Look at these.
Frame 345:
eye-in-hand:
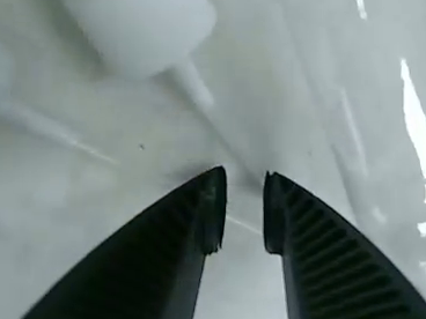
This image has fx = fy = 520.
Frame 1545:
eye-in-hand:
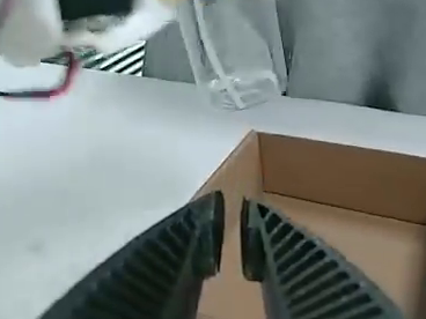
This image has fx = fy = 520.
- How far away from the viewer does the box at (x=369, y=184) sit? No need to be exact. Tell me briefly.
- The distance from the camera to the box at (x=369, y=184) is 32 centimetres.
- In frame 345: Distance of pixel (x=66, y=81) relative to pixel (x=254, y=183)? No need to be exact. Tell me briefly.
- The segment joining pixel (x=254, y=183) and pixel (x=66, y=81) has a length of 5 centimetres.
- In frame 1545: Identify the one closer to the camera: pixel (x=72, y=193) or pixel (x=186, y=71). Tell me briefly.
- Weighing pixel (x=72, y=193) against pixel (x=186, y=71) for camera distance, the nearer is pixel (x=72, y=193).
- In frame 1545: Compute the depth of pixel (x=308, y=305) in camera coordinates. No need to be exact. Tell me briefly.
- The camera is separated from pixel (x=308, y=305) by 9 centimetres.
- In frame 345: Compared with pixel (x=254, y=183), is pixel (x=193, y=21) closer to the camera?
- Yes.
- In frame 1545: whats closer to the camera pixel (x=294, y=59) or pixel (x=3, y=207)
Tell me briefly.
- Between pixel (x=3, y=207) and pixel (x=294, y=59), the nearer to the camera turns out to be pixel (x=3, y=207).
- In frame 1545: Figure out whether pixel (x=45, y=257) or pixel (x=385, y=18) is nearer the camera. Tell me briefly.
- Measured from the camera, the closer of pixel (x=385, y=18) and pixel (x=45, y=257) is pixel (x=45, y=257).
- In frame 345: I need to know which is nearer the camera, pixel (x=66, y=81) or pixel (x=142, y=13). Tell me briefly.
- Between pixel (x=66, y=81) and pixel (x=142, y=13), the one that comes first in depth is pixel (x=142, y=13).
